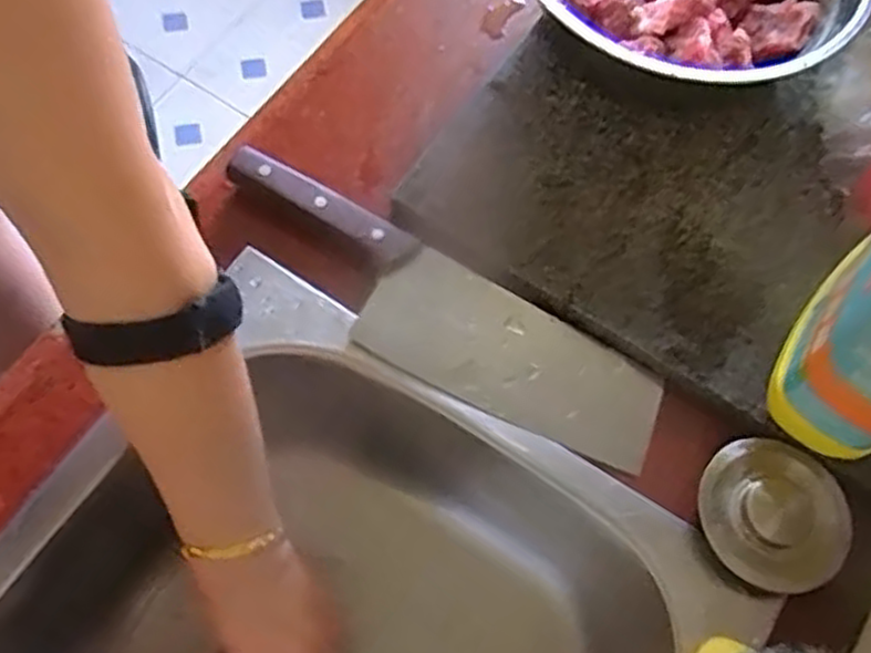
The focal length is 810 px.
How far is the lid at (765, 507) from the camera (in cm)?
43.3
